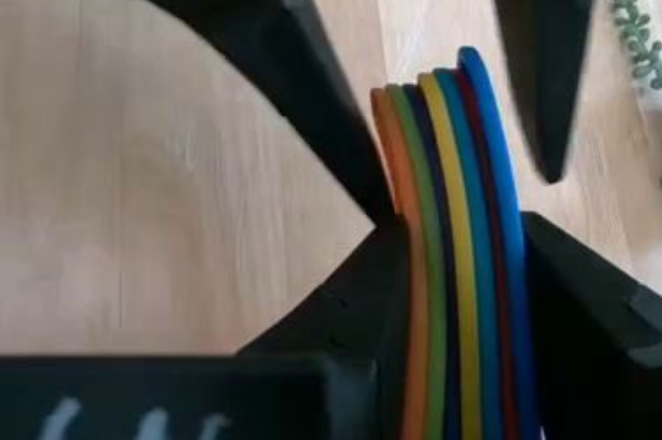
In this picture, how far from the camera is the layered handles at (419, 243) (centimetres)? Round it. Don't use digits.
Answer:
Nine centimetres.
